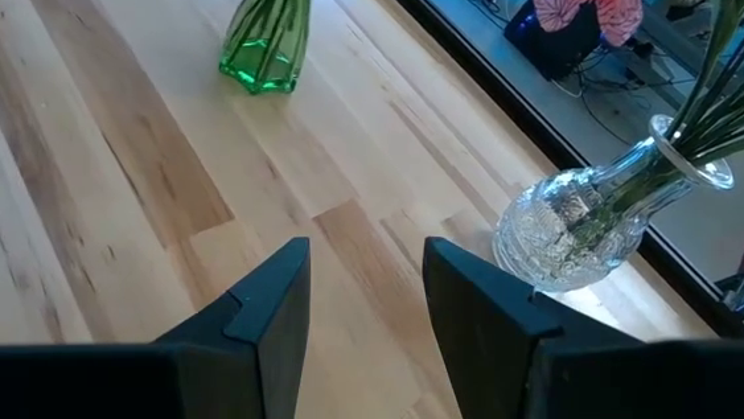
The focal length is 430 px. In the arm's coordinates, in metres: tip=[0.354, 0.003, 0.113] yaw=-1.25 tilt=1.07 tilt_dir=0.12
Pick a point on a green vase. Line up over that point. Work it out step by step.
Green vase: at (264, 46)
Where the gripper would land: (262, 379)
Gap right in the picture ~ -0.029 m
Gap up in the picture ~ 0.206 m
Picture right, in the arm's axes = (cos(yaw), sin(yaw)) = (cos(-1.25), sin(-1.25)) = (0.315, -0.949)
Picture up, in the arm's axes = (-sin(yaw), cos(yaw)) = (0.949, 0.315)
Move = gap right * picture right + gap up * picture up = -0.029 * (0.315, -0.949) + 0.206 * (0.949, 0.315) = (0.186, 0.092) m
Target = tip + move = (0.354, 0.003) + (0.186, 0.092) = (0.540, 0.095) m
Length of the move = sqrt(0.186**2 + 0.092**2) = 0.208 m
Lined up to begin with (within 0.02 m)? 0.208 >= 0.02, so no
